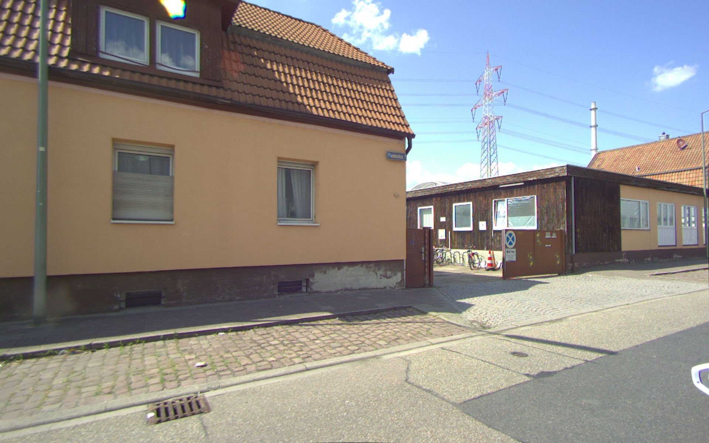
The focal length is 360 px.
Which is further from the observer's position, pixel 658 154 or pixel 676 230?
pixel 658 154

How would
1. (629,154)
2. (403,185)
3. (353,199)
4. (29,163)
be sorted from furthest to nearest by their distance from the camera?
(629,154) > (403,185) > (353,199) > (29,163)

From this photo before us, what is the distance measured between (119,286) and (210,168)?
2683 mm

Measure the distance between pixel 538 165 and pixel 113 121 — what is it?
14763mm

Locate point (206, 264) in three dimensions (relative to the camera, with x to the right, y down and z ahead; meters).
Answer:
(-3.03, 0.79, 7.34)

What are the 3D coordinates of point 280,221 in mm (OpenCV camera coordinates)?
(-1726, -54, 8163)

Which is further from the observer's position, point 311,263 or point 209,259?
point 311,263

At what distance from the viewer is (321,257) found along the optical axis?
342 inches

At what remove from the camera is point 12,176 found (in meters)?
5.86

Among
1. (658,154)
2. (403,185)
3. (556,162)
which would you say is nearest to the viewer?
(403,185)

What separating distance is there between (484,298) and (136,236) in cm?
746

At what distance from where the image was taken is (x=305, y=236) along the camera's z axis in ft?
27.8

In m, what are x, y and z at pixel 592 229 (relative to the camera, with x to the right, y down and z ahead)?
(10.11, 0.22, 15.65)

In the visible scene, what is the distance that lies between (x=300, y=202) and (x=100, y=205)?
4.10m

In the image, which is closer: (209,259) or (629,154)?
(209,259)

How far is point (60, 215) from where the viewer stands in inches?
243

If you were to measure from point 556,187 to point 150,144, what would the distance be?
14277mm

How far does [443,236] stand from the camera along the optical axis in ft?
66.0

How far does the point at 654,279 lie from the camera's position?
39.0ft

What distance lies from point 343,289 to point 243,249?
2.61m

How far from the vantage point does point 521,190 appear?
16.1 metres

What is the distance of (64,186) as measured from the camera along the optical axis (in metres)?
6.19

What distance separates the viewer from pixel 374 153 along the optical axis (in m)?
9.50
